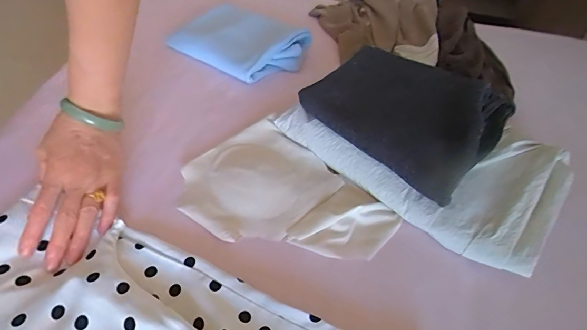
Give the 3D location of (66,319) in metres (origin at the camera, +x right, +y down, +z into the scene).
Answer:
(-0.198, 0.134, 0.344)

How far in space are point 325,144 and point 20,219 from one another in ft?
1.113

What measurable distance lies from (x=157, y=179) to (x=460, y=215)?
34.6cm

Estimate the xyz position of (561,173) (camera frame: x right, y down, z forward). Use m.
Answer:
(0.318, 0.010, 0.467)

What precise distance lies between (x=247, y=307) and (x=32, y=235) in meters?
0.220

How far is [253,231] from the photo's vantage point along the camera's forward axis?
425 mm

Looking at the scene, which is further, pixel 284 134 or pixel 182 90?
pixel 182 90

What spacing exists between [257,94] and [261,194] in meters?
0.219

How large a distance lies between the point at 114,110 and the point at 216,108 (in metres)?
0.175

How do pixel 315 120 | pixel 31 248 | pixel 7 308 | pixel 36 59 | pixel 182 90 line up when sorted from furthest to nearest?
pixel 36 59 → pixel 182 90 → pixel 315 120 → pixel 31 248 → pixel 7 308

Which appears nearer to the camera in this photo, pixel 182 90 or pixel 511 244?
pixel 511 244

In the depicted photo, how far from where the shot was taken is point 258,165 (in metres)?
0.487

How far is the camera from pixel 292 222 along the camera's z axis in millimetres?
436

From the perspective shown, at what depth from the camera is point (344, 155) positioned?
487mm

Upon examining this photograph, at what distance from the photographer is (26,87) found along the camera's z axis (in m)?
1.762

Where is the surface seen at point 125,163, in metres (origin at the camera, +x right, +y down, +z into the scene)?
(-0.196, -0.002, 0.460)

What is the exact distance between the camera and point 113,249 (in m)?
0.394

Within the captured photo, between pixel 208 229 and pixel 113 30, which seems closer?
pixel 113 30

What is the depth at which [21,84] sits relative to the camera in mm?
1760

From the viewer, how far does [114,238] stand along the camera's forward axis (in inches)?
15.90

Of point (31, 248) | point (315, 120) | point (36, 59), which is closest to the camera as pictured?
point (31, 248)

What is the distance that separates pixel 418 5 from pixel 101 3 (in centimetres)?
65.8

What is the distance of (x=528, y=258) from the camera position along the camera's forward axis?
0.406m
